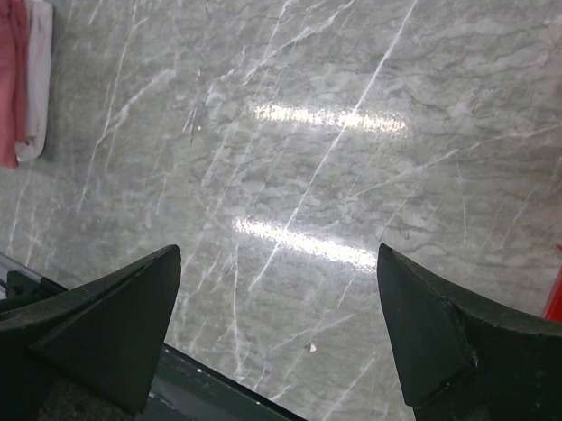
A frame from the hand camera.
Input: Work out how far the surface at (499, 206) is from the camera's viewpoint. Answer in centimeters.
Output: 24.1 centimeters
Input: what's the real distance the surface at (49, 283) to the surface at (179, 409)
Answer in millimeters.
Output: 295 millimeters
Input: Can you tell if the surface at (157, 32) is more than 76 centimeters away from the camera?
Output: Nope
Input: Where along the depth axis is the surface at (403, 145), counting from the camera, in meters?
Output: 0.270 meters
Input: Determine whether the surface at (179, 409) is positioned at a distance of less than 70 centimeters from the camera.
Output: Yep
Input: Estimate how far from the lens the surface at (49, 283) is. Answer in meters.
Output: 0.544 meters
